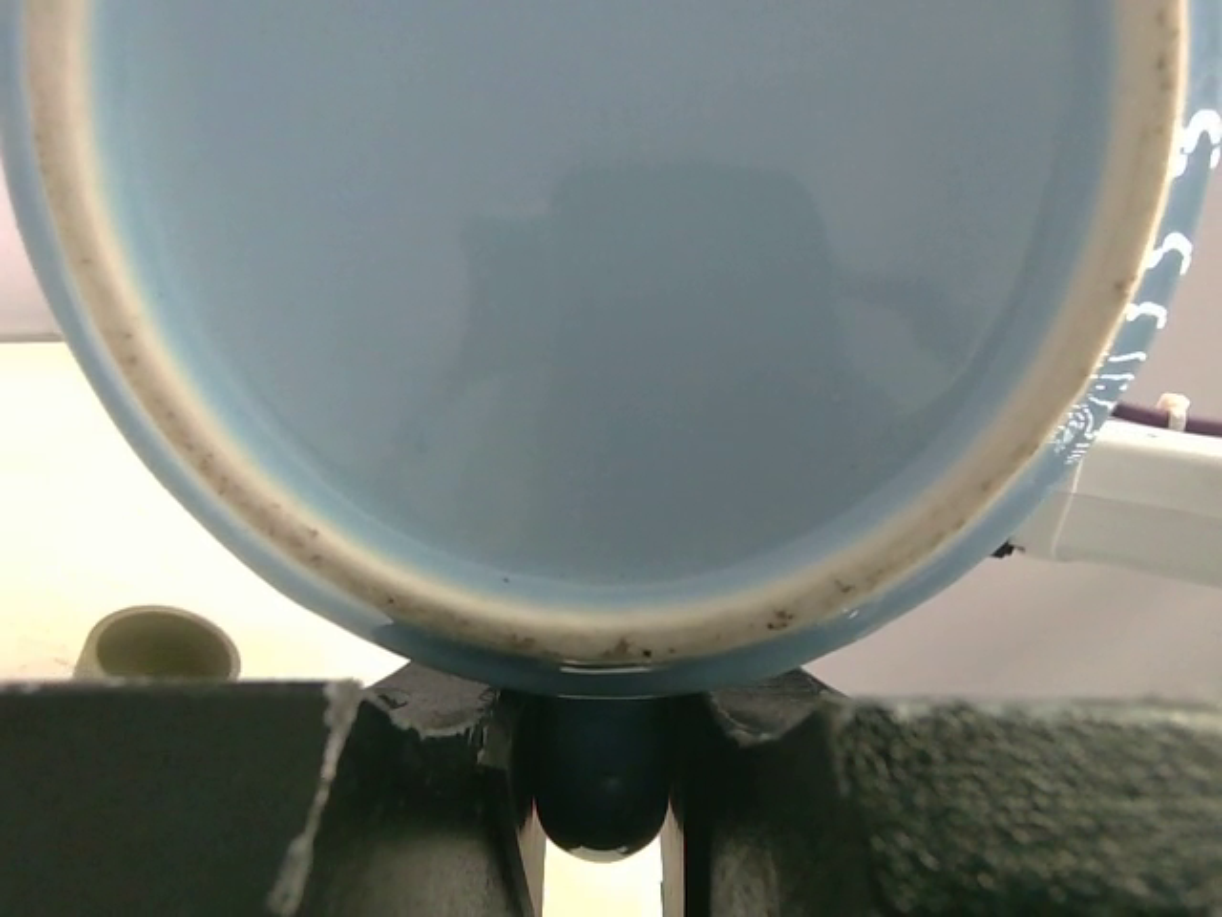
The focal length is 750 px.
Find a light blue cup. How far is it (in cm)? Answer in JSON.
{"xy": [608, 348], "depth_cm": 6.4}
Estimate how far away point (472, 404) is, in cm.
6.5
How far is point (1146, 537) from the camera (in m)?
0.278
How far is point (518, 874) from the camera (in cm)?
7.4
